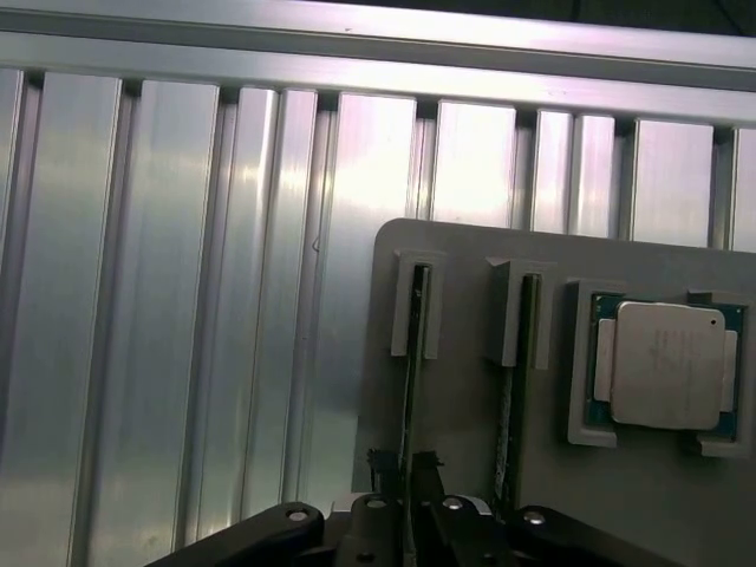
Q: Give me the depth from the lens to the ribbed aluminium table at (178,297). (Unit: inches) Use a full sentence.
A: Measured from the camera, the ribbed aluminium table at (178,297) is 7.2 inches away.
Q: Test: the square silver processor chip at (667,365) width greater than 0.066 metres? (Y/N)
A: N
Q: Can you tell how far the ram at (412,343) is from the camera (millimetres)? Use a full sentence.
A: Measured from the camera, the ram at (412,343) is 152 millimetres away.
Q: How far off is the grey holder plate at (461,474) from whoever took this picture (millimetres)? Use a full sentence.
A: The grey holder plate at (461,474) sits 170 millimetres from the camera.
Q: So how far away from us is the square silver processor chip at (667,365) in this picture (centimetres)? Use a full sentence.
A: The depth of the square silver processor chip at (667,365) is 15.9 centimetres.
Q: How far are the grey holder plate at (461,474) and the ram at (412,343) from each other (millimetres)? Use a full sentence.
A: The segment joining the grey holder plate at (461,474) and the ram at (412,343) has a length of 57 millimetres.
